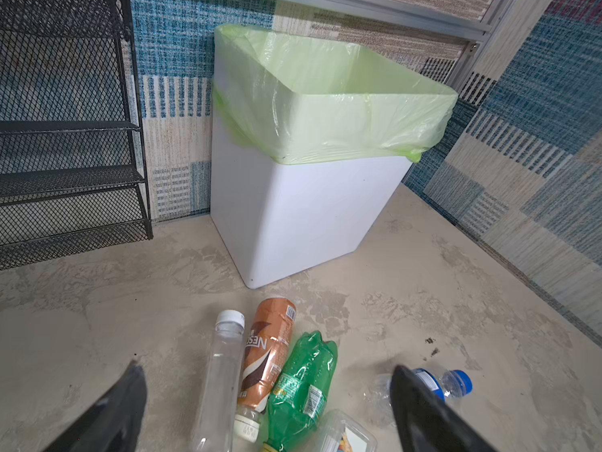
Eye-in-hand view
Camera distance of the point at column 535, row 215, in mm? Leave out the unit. 710
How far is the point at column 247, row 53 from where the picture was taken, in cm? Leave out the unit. 29.1
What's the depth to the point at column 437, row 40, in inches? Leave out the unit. 25.7
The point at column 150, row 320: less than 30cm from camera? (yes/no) No.
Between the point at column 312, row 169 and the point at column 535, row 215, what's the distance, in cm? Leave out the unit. 65.6
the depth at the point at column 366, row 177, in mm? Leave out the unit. 412
